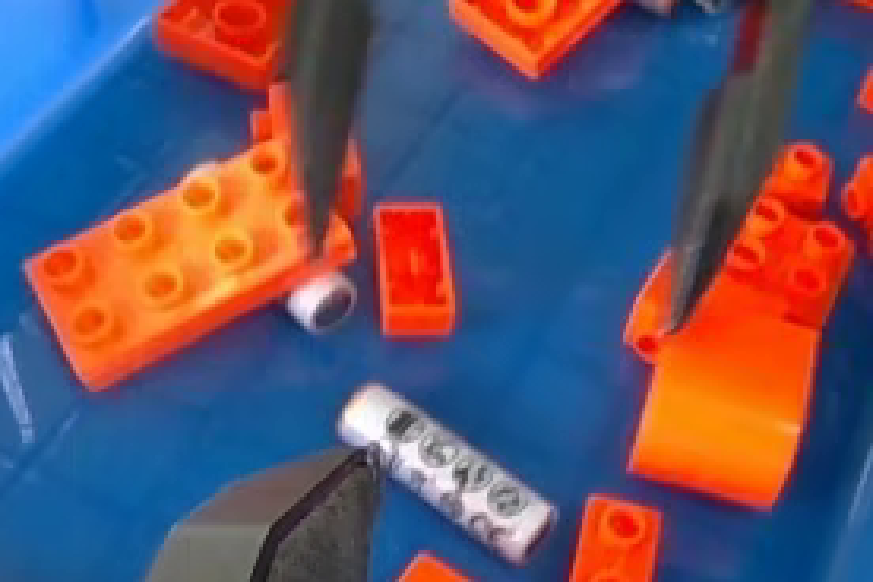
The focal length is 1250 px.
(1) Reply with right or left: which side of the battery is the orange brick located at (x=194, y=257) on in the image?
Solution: Left.
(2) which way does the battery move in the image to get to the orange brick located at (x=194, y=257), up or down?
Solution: Up.
